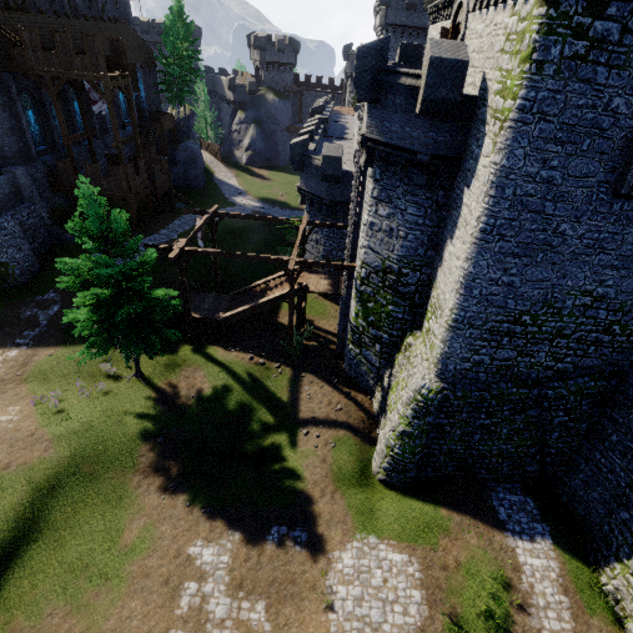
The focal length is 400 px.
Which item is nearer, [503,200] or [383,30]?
[503,200]

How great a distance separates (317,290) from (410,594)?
1601 centimetres

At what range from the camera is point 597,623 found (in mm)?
13401

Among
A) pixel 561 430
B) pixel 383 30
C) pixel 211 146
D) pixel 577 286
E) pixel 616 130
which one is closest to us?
pixel 616 130

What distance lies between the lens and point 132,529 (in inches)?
674

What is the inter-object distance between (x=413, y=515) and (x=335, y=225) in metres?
17.7

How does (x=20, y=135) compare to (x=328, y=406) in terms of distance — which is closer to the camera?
(x=328, y=406)

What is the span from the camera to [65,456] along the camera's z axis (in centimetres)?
1912

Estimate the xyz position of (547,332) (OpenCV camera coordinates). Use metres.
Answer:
(8.99, 0.64, 14.80)

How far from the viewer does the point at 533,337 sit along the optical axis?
15.0 m

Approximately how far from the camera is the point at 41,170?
3259cm

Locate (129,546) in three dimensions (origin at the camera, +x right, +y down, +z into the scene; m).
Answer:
(-7.48, 9.31, 16.59)

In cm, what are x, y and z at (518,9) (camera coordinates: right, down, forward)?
(582, -876, 1119)

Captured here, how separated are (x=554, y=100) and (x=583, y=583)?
17.2m

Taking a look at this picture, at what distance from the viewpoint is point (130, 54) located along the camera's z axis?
44332mm

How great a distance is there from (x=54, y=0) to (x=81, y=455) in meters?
40.8

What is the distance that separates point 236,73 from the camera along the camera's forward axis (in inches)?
2980

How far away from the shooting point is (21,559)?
1592 centimetres

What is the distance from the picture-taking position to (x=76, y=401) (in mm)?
22011

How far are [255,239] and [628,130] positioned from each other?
34.5 meters

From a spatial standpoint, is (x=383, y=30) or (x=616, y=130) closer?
(x=616, y=130)

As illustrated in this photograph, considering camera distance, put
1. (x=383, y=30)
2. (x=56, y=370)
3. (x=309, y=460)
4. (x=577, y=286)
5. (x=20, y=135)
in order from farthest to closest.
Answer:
1. (x=383, y=30)
2. (x=20, y=135)
3. (x=56, y=370)
4. (x=309, y=460)
5. (x=577, y=286)

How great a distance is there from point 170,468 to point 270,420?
5269 millimetres
